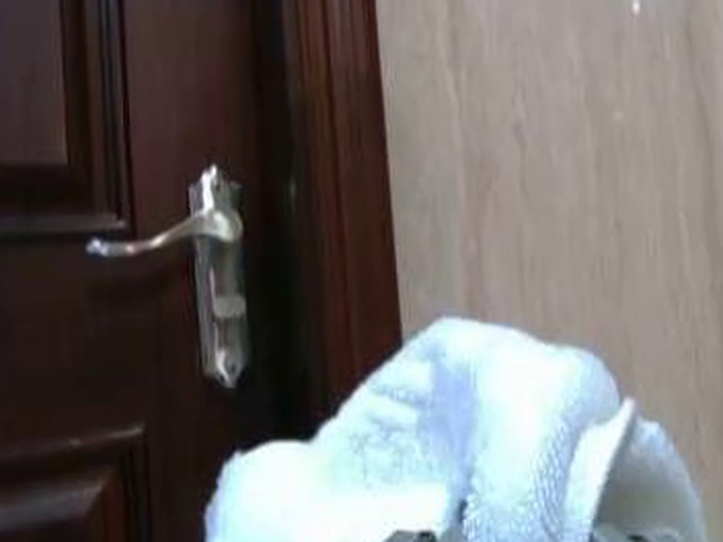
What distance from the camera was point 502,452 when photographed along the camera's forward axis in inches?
6.61

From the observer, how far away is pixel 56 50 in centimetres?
60.9

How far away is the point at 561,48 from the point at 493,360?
0.54 meters

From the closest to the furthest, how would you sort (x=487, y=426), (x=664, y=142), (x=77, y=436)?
(x=487, y=426) < (x=77, y=436) < (x=664, y=142)

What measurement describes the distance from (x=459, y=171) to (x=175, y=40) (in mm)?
266

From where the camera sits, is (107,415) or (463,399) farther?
(107,415)

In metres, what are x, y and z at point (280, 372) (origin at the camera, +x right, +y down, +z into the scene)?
(-0.068, 0.067, 0.612)

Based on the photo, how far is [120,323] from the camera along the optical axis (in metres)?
0.60

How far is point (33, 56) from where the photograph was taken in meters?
0.60

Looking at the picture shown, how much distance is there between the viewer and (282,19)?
605 mm

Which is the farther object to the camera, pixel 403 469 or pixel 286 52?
pixel 286 52

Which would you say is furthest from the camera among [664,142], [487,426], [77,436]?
[664,142]

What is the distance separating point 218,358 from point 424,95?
0.25m

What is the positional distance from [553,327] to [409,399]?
1.483 ft

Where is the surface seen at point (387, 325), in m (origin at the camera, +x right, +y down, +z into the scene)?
(0.023, 0.033, 0.551)

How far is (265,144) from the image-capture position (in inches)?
25.00

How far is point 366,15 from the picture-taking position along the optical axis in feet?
1.91

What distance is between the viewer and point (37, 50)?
23.82 inches

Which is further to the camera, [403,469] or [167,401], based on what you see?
[167,401]

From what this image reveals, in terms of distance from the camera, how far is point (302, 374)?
58.2 cm

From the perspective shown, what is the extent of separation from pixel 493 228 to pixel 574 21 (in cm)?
20.4

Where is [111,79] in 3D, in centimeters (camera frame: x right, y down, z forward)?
(-20.6, -12.2, 61.8)
